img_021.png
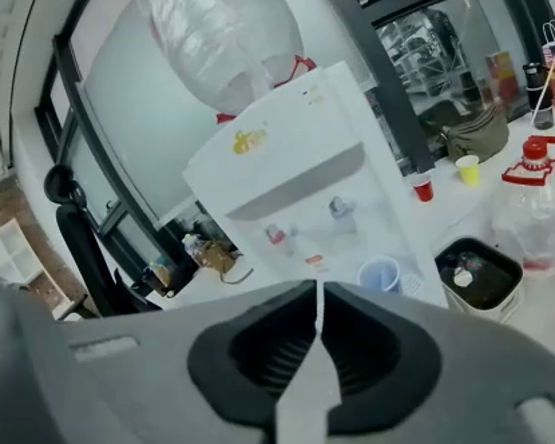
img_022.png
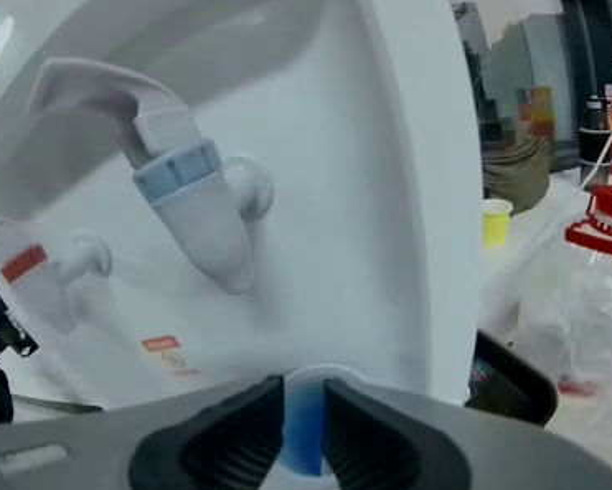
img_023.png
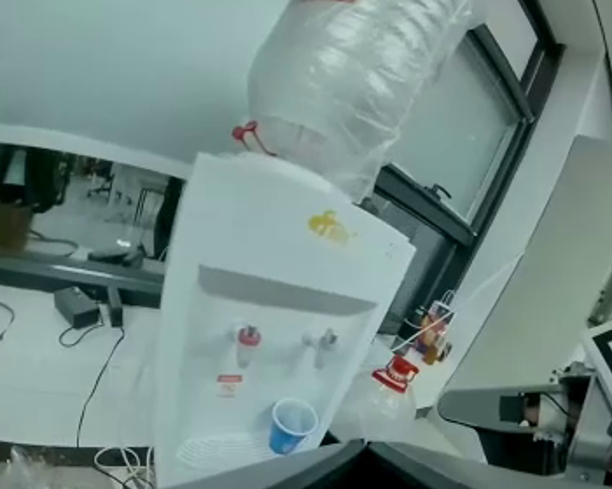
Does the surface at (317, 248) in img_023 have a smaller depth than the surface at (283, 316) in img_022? nope
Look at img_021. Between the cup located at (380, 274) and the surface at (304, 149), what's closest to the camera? the surface at (304, 149)
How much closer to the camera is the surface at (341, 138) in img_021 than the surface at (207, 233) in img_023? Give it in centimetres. 3.4 centimeters
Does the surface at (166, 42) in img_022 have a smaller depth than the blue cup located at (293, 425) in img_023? yep
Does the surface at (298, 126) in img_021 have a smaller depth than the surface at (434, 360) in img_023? yep
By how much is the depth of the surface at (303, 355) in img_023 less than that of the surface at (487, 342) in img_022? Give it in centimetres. 6.0 centimeters
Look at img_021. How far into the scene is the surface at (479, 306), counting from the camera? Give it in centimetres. 39.9 centimeters
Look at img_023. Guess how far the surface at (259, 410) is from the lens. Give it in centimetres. 37.6 centimeters
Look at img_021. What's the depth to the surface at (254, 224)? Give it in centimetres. 37.3 centimeters
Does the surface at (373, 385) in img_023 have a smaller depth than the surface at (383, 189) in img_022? nope
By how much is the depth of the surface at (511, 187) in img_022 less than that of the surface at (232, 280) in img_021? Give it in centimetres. 57.2 centimeters
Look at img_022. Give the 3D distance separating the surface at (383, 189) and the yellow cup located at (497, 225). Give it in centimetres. 49.0 centimeters
